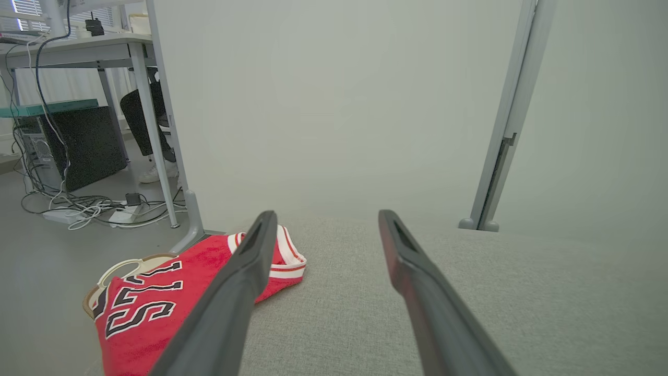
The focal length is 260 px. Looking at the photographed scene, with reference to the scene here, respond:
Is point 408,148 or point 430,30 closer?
point 430,30

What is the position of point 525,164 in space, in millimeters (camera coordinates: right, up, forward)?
(530, 98, 696)

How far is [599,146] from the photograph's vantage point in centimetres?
63.7

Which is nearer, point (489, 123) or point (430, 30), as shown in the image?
point (430, 30)

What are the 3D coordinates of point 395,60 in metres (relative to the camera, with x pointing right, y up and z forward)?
(0.159, 0.363, 0.660)

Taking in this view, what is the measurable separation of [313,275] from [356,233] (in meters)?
0.140

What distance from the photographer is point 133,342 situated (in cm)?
22.3

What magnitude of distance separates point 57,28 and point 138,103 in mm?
552

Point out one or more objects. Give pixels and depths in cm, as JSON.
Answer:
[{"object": "computer", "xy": [78, 145], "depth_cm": 148.3}, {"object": "garment", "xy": [157, 308], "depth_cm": 25.3}]

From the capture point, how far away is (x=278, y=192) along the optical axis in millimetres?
882

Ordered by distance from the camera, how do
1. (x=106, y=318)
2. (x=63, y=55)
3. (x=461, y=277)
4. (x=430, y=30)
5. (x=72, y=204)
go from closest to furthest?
(x=106, y=318) → (x=461, y=277) → (x=430, y=30) → (x=63, y=55) → (x=72, y=204)

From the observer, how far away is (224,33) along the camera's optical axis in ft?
2.302

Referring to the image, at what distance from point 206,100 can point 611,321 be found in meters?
0.989

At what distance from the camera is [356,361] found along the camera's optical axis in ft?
0.774

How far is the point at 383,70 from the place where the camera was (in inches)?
26.57

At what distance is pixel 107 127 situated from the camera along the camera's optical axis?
5.498ft

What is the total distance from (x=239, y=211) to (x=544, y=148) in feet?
3.193

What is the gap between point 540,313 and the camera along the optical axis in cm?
28.1
